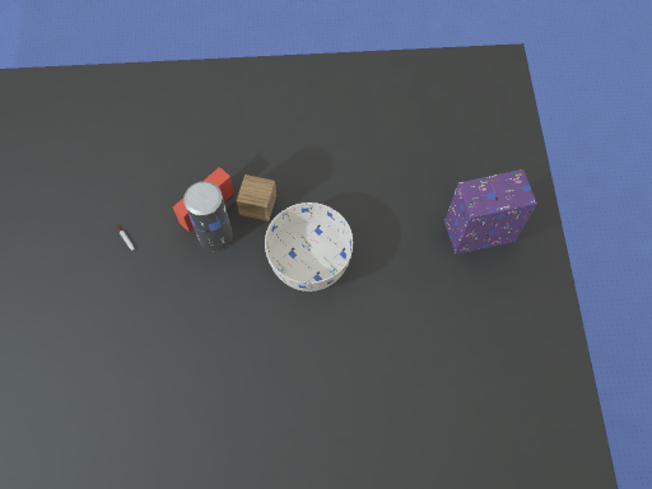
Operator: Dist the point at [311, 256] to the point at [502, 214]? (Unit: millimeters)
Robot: 292 mm.
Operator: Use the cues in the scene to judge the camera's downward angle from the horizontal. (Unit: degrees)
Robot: 66°.
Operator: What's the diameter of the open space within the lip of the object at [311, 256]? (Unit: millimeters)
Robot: 126 mm.
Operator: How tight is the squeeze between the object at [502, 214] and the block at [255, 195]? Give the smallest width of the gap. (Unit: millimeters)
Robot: 269 mm.
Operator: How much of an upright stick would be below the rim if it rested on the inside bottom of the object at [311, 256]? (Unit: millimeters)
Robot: 52 mm.
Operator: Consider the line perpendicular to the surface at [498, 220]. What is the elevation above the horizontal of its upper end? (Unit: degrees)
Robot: 0°.
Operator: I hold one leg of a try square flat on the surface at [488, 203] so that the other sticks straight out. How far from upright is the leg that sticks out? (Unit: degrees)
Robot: 0°.
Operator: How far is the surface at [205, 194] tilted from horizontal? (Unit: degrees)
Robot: 0°.
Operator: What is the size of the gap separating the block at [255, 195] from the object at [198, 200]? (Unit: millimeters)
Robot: 25 mm.
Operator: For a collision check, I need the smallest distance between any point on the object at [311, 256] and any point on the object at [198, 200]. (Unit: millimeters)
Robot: 59 mm.
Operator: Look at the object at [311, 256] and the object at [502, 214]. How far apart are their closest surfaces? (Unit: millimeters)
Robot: 154 mm.
